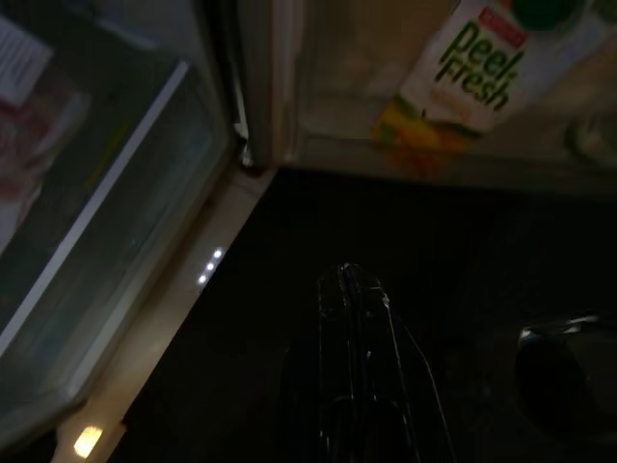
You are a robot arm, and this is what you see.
Does the point at (317, 72) sit beyond the 6 in mark from the camera?
A: Yes B: No
A
Range to the point at (524, 50)?
A: 8.0 in B: 22.7 in C: 13.4 in D: 38.2 in
A
Please report how much more distance separates the camera from the point at (463, 109) than from the point at (350, 326).
A: 1.0 in B: 1.9 in C: 3.5 in D: 6.7 in
D
